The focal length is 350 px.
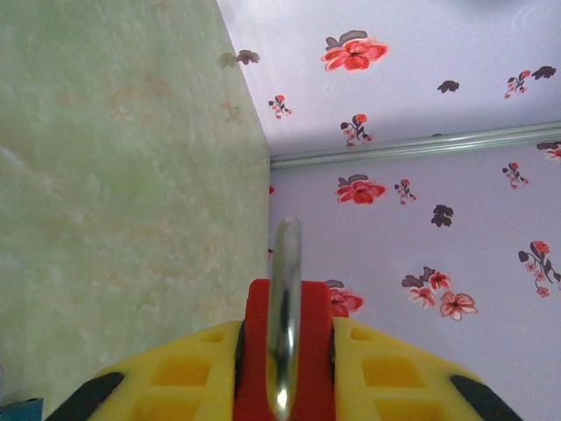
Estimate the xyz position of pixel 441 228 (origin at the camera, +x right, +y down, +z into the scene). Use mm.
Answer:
(355, 40, 757)

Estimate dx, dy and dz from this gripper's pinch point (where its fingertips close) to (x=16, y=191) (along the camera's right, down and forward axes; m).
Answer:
(-0.139, -0.039, 0.082)

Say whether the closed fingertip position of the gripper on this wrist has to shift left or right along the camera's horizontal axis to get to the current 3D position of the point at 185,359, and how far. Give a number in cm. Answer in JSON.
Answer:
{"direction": "left", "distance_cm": 2.0}

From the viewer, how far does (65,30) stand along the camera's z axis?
0.222 m

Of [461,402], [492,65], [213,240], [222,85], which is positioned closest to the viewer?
[461,402]

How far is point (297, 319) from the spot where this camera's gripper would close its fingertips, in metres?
0.031

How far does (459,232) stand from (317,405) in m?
0.779

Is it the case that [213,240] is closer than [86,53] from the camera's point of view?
No

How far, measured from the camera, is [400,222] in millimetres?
782

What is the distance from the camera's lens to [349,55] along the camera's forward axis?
641 mm

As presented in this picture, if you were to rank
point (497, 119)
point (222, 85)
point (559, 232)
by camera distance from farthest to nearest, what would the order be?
point (497, 119) → point (559, 232) → point (222, 85)

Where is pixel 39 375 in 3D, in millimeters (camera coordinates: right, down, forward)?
(-128, 88, 181)

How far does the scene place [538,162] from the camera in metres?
0.782

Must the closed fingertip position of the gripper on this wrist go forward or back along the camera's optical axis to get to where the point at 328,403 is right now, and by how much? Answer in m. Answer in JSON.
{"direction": "back", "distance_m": 0.026}

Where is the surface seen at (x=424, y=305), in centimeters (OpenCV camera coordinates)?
(29.1, 19.3, 69.3)

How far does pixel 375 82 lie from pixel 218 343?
712mm

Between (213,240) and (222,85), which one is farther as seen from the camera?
(222,85)

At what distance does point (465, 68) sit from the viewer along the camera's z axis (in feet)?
2.182

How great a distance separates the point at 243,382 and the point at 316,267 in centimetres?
70.9

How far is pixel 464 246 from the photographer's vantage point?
0.731 metres

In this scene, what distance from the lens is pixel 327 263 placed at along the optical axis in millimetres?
769

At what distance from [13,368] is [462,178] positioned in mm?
856

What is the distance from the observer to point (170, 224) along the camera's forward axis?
33.7 cm

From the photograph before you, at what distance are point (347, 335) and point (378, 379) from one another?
0.013 meters

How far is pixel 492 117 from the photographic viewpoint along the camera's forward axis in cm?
77.6

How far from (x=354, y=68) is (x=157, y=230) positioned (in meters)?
0.526

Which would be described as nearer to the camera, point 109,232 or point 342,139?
point 109,232
